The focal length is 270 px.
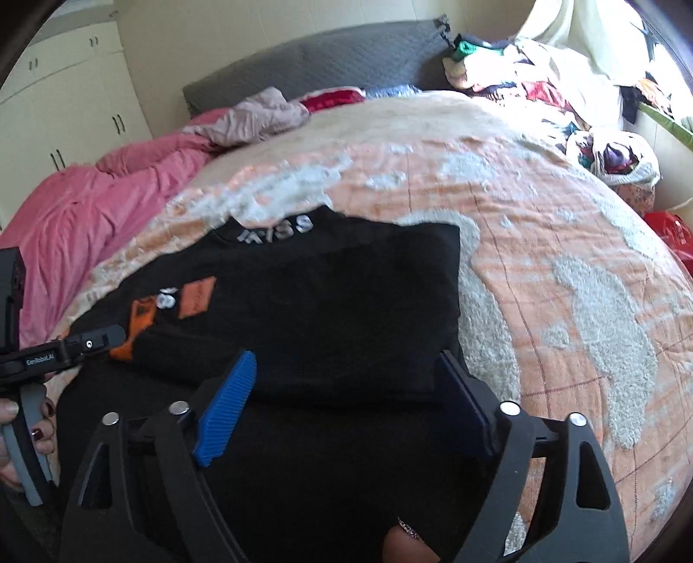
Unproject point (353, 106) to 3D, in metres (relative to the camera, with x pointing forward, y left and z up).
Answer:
(1.171, -0.047, 0.931)

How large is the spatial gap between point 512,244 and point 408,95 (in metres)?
1.520

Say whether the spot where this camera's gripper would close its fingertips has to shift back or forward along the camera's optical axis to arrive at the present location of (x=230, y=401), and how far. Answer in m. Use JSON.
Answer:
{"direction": "back", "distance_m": 0.047}

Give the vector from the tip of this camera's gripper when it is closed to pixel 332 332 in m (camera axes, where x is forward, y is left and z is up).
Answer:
(0.053, 0.009, 0.003)

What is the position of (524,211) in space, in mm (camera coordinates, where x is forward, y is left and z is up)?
(246, -207, 83)

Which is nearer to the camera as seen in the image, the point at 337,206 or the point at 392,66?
the point at 337,206

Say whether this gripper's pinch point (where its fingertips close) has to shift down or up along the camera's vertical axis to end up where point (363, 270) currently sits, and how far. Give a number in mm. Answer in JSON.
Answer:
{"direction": "up", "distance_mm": 48}

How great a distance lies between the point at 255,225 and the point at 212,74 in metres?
2.267

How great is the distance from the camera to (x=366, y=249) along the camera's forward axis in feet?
0.765

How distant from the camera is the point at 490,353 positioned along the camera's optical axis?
0.148 meters

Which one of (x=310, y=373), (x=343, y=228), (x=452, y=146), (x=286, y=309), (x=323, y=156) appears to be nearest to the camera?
(x=310, y=373)

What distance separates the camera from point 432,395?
131 mm

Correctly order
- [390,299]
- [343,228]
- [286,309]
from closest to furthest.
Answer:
[390,299] < [286,309] < [343,228]

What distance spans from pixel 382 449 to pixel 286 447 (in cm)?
5.4

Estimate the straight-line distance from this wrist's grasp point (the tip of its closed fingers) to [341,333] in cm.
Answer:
5.1

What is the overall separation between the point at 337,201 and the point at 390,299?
209mm

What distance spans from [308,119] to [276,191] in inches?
34.31

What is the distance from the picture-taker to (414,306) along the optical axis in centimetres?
17.5

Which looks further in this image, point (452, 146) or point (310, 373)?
point (452, 146)

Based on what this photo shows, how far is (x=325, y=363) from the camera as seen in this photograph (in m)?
0.163

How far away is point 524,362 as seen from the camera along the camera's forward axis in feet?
0.437

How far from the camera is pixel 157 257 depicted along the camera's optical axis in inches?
12.78

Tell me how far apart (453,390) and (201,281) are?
265 millimetres

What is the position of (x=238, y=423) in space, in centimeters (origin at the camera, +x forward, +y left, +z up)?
(14.2, 6.7, -8.8)

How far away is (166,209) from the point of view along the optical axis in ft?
1.624

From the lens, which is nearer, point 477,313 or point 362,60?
point 477,313

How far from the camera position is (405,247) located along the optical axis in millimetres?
220
